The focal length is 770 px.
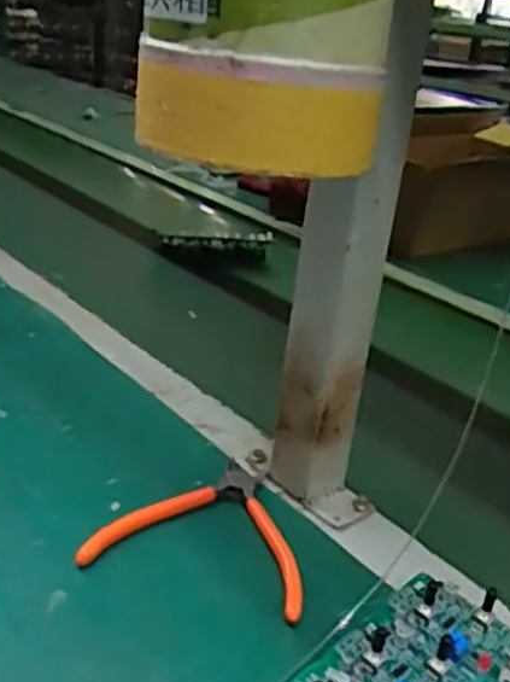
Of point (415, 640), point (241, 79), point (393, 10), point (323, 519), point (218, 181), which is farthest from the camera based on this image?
point (218, 181)

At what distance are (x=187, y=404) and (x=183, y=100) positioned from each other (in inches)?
13.09

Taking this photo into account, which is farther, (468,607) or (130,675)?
(468,607)

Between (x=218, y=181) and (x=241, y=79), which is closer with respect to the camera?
(x=241, y=79)

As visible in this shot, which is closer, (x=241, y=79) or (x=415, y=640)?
(x=241, y=79)

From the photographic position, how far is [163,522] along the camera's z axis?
0.497 metres

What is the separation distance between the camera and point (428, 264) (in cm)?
108.0

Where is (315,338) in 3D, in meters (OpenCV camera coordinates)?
(0.039, -0.002, 0.501)

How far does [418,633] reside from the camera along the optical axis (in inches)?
16.53

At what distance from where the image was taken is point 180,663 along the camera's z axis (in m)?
0.406

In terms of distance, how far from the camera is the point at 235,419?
2.059 feet

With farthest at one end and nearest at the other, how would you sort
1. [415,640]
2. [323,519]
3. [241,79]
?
[323,519] > [415,640] > [241,79]

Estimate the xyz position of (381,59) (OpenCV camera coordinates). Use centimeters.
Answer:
(6.1, -13.6, 36.9)

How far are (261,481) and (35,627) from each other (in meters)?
0.183

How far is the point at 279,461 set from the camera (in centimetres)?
53.8

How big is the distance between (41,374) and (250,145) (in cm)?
37.4

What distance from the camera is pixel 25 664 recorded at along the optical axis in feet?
1.293

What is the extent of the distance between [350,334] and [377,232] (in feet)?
0.230

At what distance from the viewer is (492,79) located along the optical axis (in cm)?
222.6

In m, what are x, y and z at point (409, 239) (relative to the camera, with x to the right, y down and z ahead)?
(0.215, -0.141, 1.066)

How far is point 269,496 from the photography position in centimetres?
53.6

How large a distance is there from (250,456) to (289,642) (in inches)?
6.61

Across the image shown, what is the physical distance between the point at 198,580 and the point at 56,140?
120.7 centimetres
